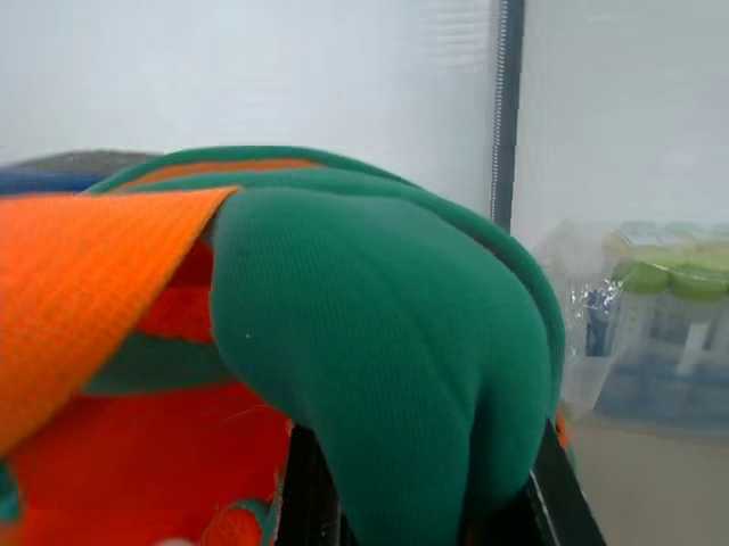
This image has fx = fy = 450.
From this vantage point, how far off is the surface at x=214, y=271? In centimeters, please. 6.0 centimeters
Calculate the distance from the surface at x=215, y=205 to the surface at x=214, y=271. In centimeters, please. 1.1 centimeters
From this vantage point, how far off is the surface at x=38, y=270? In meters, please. 0.061 meters
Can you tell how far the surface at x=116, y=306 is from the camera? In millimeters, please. 61 millimeters
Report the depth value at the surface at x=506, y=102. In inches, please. 27.8 inches
